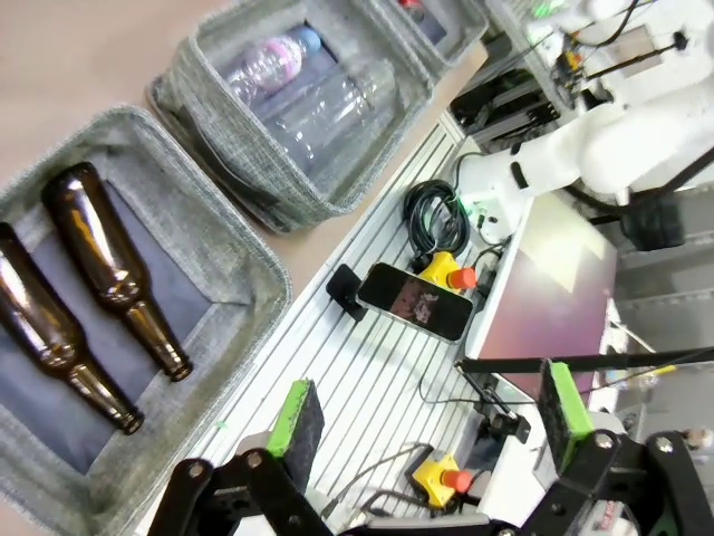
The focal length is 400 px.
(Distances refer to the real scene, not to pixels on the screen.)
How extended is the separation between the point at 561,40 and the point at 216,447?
191.2 cm

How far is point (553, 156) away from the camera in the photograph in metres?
0.68

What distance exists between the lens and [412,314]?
1.833 feet

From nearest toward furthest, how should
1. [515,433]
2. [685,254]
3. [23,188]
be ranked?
[23,188], [515,433], [685,254]

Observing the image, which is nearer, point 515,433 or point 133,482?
point 133,482

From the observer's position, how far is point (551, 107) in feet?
5.29

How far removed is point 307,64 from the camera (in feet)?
1.52

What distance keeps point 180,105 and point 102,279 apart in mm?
165

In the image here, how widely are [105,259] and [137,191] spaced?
84mm

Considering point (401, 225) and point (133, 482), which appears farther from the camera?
point (401, 225)

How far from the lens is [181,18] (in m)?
0.37

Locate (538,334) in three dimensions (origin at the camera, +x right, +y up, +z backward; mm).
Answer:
(399, -133, -829)

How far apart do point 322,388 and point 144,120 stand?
0.45m

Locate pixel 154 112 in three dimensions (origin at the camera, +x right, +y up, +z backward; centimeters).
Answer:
(-20.3, 16.1, -34.7)

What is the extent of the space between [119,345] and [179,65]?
246mm

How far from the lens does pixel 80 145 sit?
25.7 centimetres

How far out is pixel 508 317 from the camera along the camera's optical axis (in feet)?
2.65

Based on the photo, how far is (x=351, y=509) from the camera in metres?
0.56

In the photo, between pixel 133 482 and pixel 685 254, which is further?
pixel 685 254

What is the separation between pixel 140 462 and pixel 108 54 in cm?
39.4

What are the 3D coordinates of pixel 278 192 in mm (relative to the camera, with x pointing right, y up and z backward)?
(-70, 72, -346)

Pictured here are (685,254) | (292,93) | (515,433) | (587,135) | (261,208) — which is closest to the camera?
(261,208)

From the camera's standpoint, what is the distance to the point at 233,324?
36.6 centimetres
